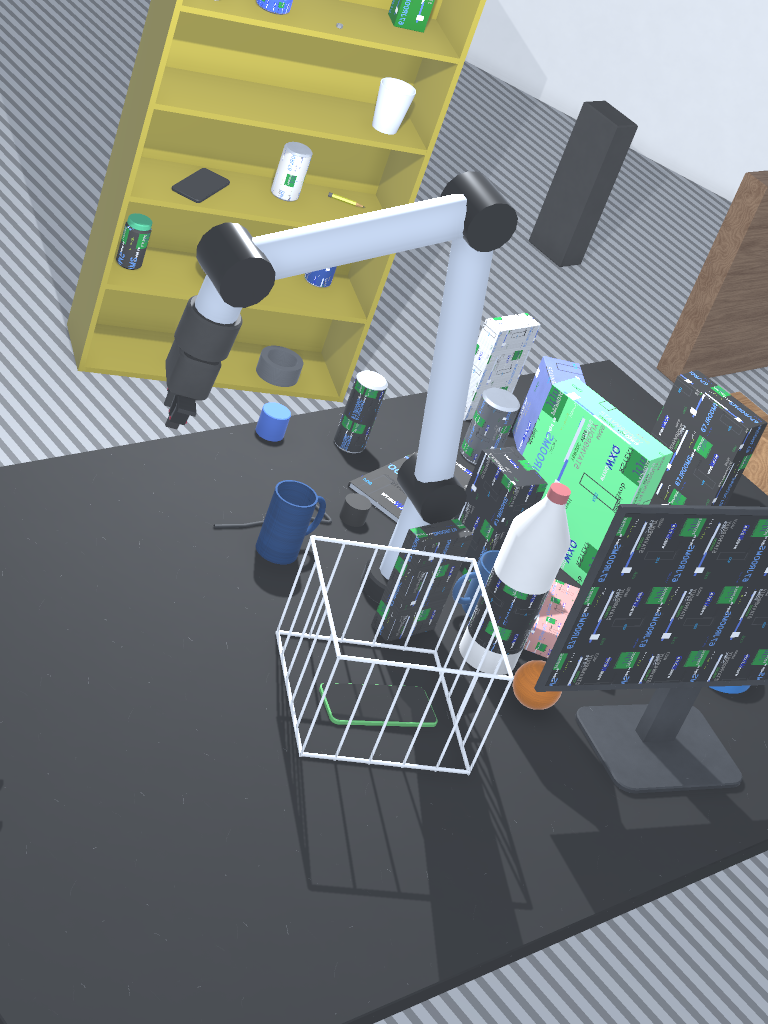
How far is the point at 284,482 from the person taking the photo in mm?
3010

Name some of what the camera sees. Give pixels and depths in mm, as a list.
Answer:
- cylinder (273, 421): 3264 mm
- box (420, 579): 2905 mm

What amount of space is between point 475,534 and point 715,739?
1.559 ft

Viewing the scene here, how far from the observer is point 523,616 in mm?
2913

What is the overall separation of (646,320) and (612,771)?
3114mm

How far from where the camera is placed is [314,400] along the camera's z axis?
4.912 m

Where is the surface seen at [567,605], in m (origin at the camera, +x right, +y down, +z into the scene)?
(0.279, 0.142, 3.093)

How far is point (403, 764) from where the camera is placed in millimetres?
2743

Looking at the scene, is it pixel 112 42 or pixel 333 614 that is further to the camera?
pixel 112 42

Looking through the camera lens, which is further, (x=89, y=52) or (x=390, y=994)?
(x=89, y=52)

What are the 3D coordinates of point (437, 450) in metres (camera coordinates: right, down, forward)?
(0.075, -0.087, 2.874)

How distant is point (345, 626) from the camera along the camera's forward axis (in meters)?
2.907

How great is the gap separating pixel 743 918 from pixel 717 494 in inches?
36.68

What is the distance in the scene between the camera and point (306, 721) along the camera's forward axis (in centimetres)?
276.2

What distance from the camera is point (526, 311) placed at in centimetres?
562.6

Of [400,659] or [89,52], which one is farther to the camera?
[89,52]

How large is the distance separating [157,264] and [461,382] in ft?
6.723

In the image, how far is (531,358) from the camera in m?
5.418
